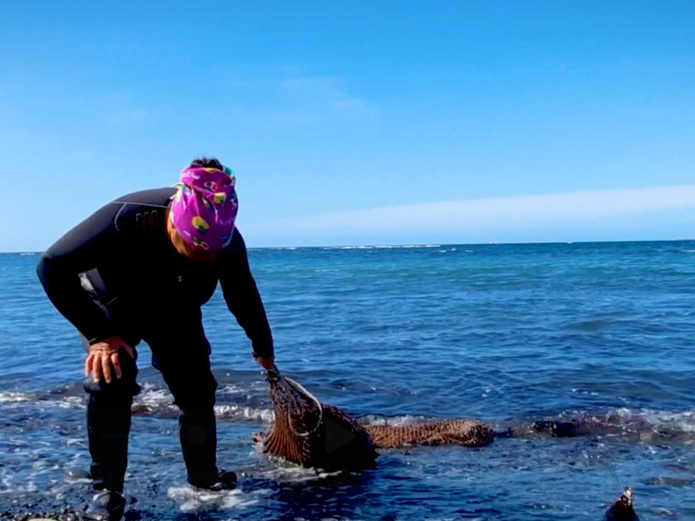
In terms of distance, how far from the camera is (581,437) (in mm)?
6123

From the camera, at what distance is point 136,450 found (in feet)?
18.5

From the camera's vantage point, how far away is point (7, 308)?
20.6 metres

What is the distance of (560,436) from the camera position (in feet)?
20.3

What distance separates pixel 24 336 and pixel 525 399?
1049 centimetres

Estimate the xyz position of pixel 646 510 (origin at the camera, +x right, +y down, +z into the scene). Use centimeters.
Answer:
(185, 155, 423)

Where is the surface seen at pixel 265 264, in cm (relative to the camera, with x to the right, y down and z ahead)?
(-736, 37, 6079)

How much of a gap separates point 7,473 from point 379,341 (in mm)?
7664

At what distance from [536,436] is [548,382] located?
2341 millimetres

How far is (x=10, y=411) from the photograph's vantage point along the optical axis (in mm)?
7121

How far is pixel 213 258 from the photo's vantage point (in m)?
3.60

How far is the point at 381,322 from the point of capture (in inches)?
582

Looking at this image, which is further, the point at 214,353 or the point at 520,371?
the point at 214,353

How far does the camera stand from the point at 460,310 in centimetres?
1677

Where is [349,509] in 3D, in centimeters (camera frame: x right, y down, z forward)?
(1, 158, 429)

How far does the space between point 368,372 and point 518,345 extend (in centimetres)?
312

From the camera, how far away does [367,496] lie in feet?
14.9

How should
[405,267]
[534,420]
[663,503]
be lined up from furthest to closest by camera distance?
[405,267] → [534,420] → [663,503]

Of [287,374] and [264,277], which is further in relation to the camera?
[264,277]

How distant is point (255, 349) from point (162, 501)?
3.82ft

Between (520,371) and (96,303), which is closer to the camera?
(96,303)

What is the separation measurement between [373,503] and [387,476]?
57 cm

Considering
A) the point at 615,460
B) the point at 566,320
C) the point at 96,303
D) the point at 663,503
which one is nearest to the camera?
the point at 96,303
